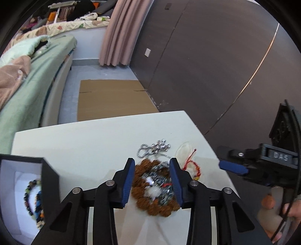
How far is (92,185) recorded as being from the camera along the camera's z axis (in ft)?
0.46

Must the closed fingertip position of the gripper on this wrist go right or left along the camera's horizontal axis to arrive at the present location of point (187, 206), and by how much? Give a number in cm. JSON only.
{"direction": "right", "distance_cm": 2.5}

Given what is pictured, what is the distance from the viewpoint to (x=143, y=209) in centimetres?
13.9

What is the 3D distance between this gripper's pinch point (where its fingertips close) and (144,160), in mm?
50

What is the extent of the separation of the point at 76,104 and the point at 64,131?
2.581ft

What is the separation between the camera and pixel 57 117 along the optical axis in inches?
20.15

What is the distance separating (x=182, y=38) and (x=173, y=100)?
0.53 metres

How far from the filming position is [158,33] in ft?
2.82

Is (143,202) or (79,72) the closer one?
(143,202)

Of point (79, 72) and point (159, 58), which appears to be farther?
point (79, 72)

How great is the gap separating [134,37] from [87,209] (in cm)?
162.0

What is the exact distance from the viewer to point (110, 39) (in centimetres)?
98.2

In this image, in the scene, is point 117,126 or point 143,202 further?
point 117,126

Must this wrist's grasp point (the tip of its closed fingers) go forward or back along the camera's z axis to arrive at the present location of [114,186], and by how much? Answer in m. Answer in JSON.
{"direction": "back", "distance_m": 0.057}

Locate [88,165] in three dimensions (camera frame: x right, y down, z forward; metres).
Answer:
(-0.096, 0.053, 0.155)

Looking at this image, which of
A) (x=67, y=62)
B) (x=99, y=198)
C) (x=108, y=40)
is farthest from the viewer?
(x=108, y=40)

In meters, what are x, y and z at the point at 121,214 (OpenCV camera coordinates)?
(-0.041, 0.115, 0.128)

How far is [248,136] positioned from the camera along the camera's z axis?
0.42 metres

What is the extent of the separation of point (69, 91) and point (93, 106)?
33.8 cm

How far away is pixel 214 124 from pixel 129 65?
147.4cm

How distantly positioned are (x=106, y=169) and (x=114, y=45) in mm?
1495

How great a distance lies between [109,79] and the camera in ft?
3.74

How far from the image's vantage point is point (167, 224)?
134 millimetres

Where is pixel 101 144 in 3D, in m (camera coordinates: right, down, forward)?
(-0.085, 0.022, 0.186)

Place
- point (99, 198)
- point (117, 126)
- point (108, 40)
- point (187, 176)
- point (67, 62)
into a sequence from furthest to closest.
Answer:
1. point (108, 40)
2. point (67, 62)
3. point (117, 126)
4. point (187, 176)
5. point (99, 198)

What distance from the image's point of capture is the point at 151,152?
211mm

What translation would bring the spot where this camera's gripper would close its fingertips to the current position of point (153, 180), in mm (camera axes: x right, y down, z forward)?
(4, 39, 33)
